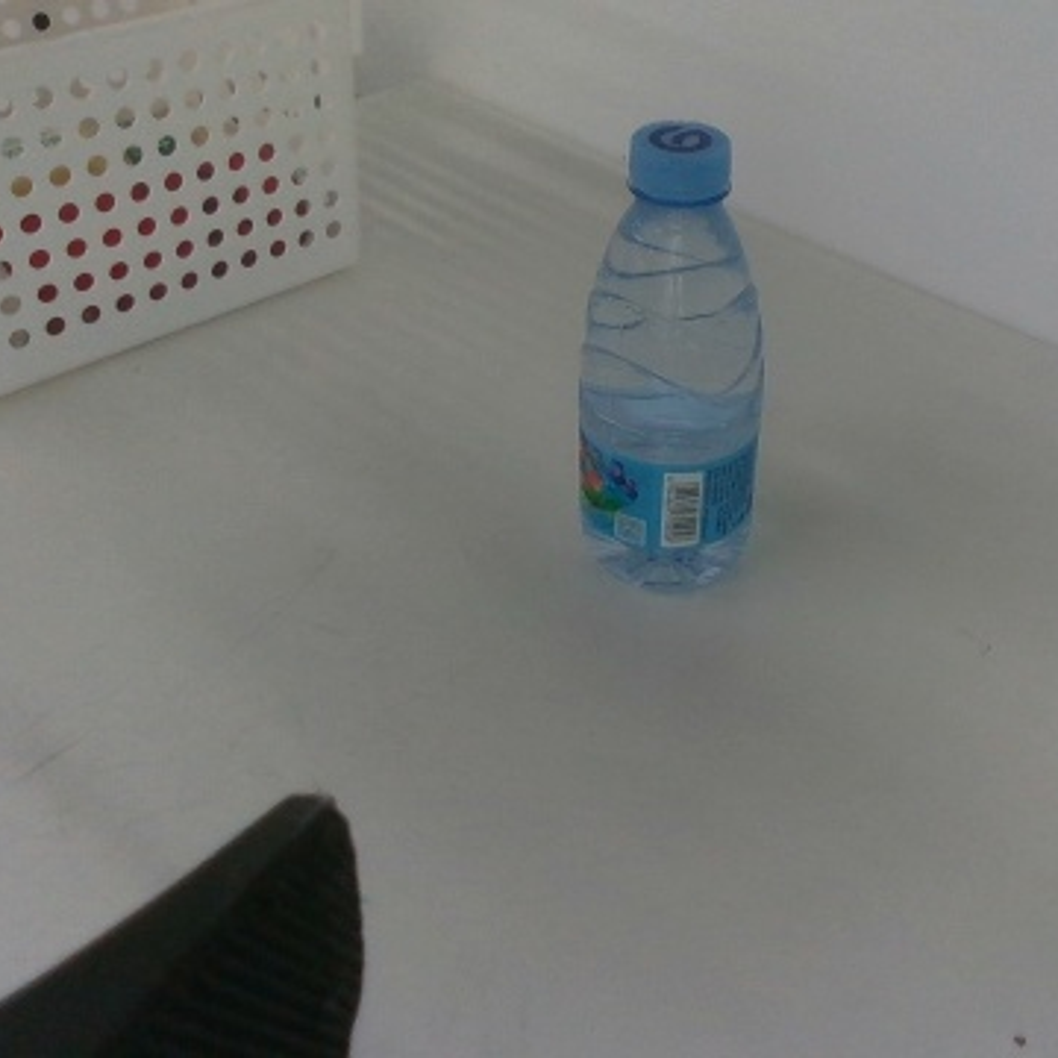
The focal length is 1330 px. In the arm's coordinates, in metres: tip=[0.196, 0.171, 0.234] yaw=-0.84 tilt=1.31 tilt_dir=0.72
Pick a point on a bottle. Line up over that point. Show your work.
Bottle: at (674, 321)
Spot straight below the gripper: below the picture
Offset right in the picture ≈ -0.009 m
Offset up in the picture ≈ 0.300 m
Picture right, in the arm's axes = (cos(yaw), sin(yaw)) = (cos(-0.84), sin(-0.84)) = (0.667, -0.745)
Picture up, in the arm's axes = (-sin(yaw), cos(yaw)) = (0.745, 0.667)
Move = offset right · picture right + offset up · picture up = -0.009 · (0.667, -0.745) + 0.300 · (0.745, 0.667) = (0.217, 0.207) m
New position = tip + move = (0.196, 0.171) + (0.217, 0.207) = (0.413, 0.378) m
Distance to move = √(0.217² + 0.207²) = 0.300 m
Lined up before the move (within 0.02 m)? 0.300 ≥ 0.02, so no
